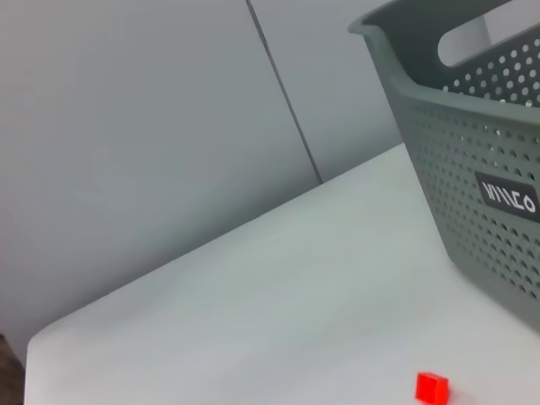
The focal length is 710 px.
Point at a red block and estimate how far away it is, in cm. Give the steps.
Location: (431, 389)
Endpoints: (416, 391), (449, 391)
Span in the image = 449 − 416 = 33 px
Physical span ≈ 2.0 cm
Distance from the camera = focal length × physical span / span in the image = 710 × 2.0 / 33 = 43.0 cm
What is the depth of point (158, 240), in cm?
81.6
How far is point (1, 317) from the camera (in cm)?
78.0
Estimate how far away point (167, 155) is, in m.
0.797
